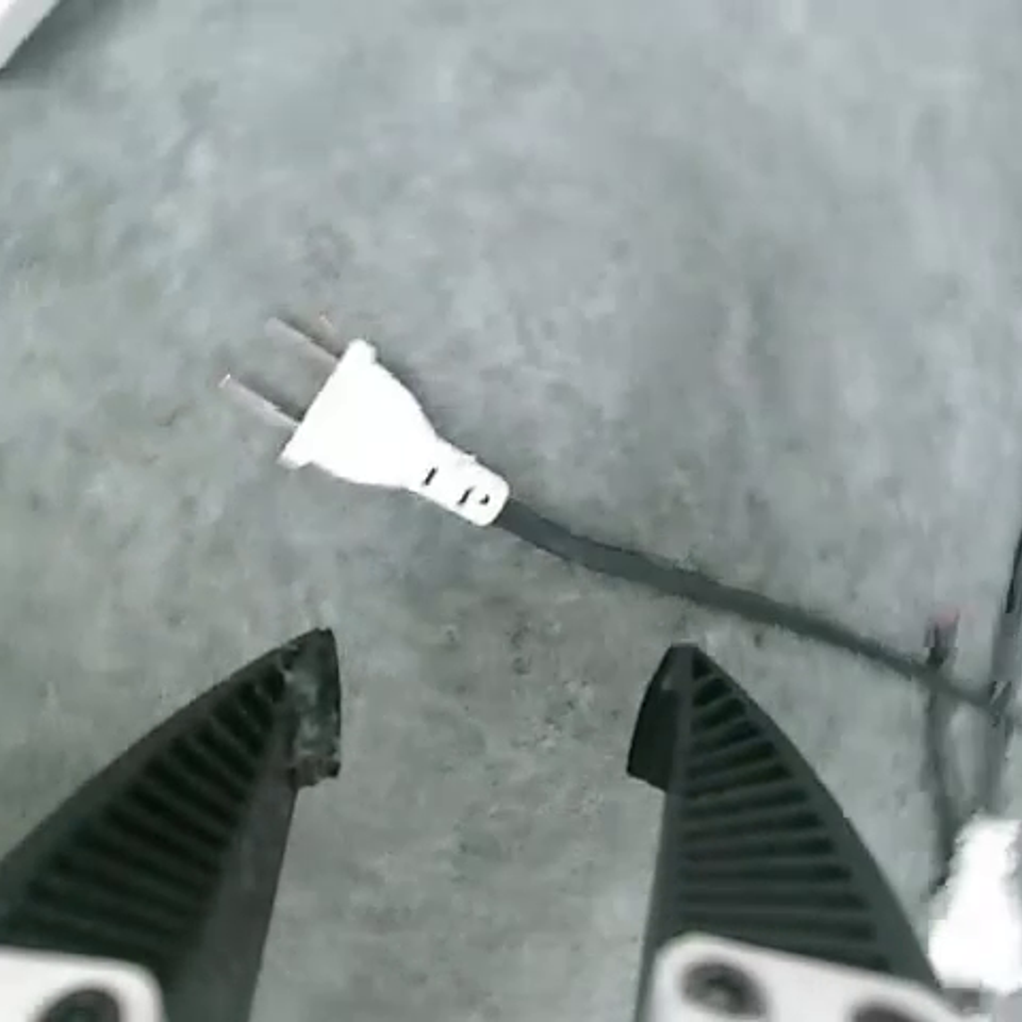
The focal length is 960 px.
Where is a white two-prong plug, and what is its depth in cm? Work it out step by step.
Location: (365, 431)
Edge pixels: (328, 474), (410, 393)
Size in the image = √((410 − 328)² + (474 − 393)²) = 115 px
True size ≈ 2.1 cm
Distance from the camera = focal length × true size ÷ size in the image = 960 × 2.1 ÷ 115 = 17.5 cm
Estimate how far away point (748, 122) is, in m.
0.175
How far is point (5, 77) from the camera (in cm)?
14.7
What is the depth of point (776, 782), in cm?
10.0
